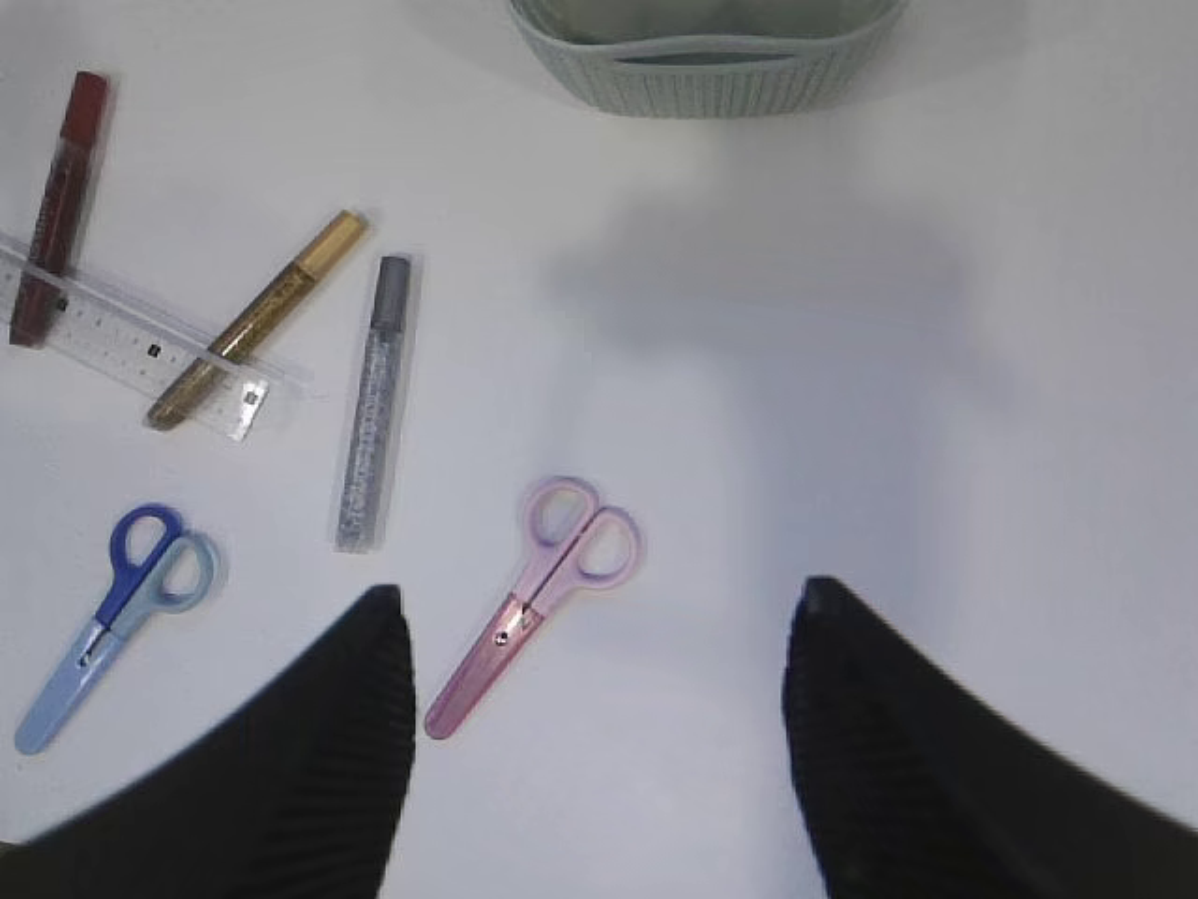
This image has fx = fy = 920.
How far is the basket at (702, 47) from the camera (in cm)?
34.0
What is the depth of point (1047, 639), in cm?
36.6
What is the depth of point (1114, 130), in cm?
38.0
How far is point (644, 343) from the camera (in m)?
0.40
